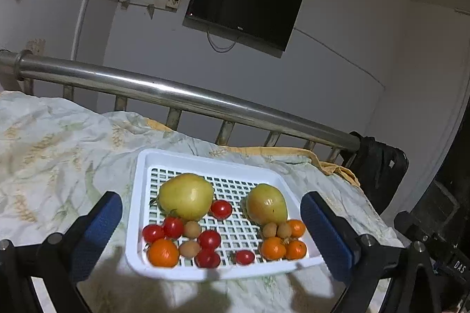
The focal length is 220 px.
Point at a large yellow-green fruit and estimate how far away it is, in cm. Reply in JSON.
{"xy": [186, 196], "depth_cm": 27.8}
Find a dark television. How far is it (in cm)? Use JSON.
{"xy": [244, 6], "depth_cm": 124.4}
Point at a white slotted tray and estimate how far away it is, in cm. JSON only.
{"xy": [141, 204], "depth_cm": 27.9}
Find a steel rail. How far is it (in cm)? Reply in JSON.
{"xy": [178, 96], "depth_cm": 48.3}
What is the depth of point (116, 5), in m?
1.18
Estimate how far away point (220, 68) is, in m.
1.52
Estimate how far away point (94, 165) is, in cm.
33.8
